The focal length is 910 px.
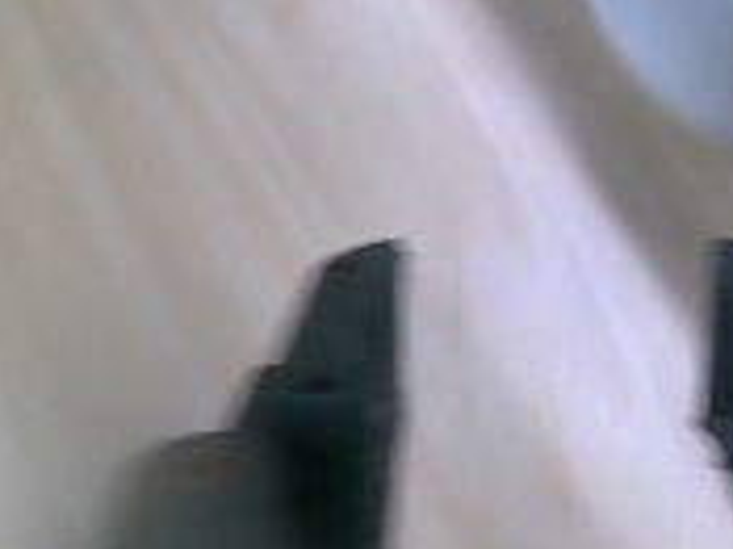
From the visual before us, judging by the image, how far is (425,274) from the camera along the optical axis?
188 millimetres

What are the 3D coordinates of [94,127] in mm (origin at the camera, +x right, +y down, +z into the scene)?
(-59, -32, 206)

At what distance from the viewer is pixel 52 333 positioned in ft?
0.64

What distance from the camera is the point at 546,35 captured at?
19.8 cm

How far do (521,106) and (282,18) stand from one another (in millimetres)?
58

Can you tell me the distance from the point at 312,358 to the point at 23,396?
12.6 cm

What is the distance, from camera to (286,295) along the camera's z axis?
0.624ft

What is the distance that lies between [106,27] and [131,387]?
0.271ft

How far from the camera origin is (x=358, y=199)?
194 mm

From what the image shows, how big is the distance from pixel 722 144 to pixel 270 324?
0.10 metres

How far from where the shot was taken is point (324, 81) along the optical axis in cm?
20.2

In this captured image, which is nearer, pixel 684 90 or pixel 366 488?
pixel 366 488

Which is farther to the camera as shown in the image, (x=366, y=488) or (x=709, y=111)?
(x=709, y=111)

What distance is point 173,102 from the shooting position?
0.674ft

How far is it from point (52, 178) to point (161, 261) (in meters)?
0.03

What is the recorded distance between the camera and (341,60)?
203mm

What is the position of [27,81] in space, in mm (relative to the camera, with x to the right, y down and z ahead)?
(-74, -43, 212)

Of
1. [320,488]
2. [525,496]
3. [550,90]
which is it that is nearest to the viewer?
[320,488]

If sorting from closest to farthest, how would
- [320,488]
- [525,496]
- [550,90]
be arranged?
1. [320,488]
2. [525,496]
3. [550,90]

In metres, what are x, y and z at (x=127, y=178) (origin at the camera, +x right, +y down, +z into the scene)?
(-0.050, -0.021, 0.202)

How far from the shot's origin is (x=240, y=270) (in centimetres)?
19.3
